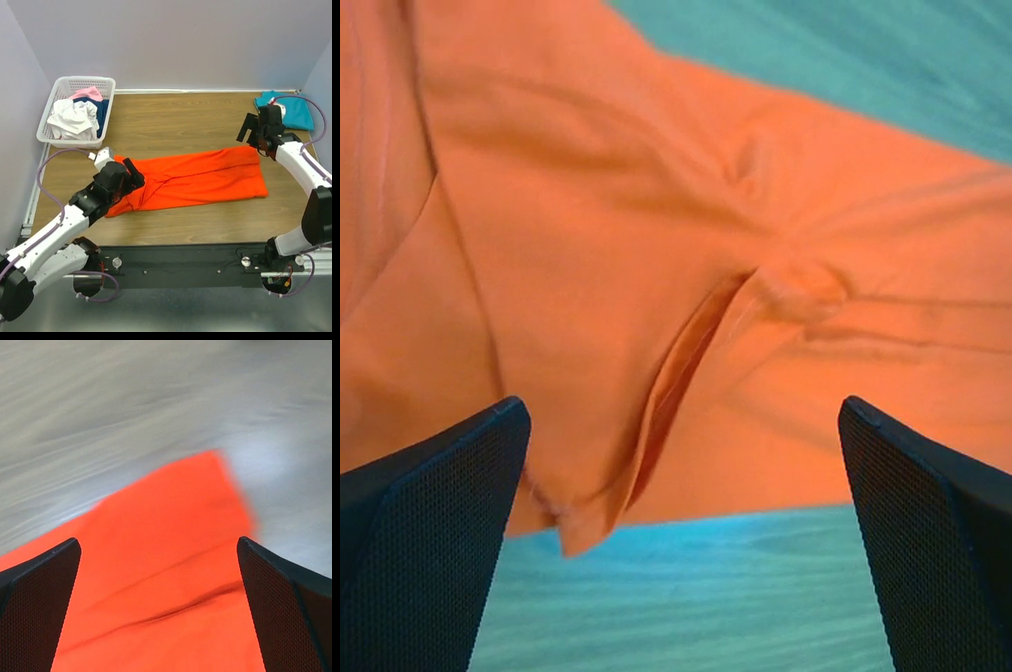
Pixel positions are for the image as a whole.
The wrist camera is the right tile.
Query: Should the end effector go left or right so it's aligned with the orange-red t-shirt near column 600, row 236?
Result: The orange-red t-shirt near column 600, row 236? left.
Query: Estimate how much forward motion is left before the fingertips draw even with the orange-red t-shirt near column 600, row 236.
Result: The orange-red t-shirt near column 600, row 236: 10.8cm.
